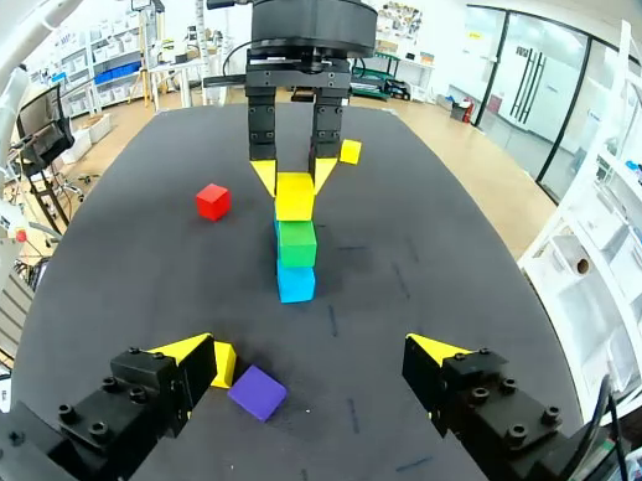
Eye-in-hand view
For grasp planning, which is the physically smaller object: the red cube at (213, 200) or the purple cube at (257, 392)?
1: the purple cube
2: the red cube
1
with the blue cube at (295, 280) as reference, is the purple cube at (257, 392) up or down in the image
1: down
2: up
1
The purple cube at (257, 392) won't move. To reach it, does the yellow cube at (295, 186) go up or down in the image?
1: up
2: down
2
